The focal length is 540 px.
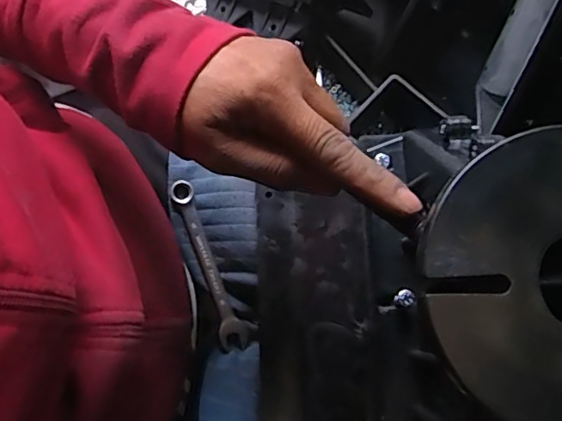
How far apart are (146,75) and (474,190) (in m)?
0.160

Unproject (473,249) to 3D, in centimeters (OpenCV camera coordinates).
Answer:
(7.0, 1.4, 19.7)

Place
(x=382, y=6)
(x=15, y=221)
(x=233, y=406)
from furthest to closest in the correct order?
(x=382, y=6) > (x=233, y=406) > (x=15, y=221)

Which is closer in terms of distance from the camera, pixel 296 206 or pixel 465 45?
pixel 296 206

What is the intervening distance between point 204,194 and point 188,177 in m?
0.019

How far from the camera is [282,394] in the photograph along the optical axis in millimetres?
388

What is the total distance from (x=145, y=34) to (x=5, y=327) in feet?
0.495

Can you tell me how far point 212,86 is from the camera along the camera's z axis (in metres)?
0.250

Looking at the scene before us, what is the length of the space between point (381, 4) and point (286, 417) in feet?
2.269

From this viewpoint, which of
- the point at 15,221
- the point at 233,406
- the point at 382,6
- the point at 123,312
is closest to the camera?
the point at 15,221

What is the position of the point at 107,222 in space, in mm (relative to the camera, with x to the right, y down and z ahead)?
(-97, 7, 305)

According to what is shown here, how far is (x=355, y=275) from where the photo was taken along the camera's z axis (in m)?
0.386

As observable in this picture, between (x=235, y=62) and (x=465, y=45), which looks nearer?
(x=235, y=62)

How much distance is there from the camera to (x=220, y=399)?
38.8cm

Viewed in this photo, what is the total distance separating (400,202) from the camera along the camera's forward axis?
0.795 ft

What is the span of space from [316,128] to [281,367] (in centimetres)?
21.5

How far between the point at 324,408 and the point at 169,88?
24.6cm

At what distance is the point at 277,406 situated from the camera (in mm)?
386

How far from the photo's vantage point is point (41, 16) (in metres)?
0.287

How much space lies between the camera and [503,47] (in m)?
0.784

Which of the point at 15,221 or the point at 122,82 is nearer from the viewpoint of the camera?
the point at 15,221

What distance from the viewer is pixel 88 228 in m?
0.295

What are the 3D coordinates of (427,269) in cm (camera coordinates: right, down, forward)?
(5.3, 2.1, 19.5)
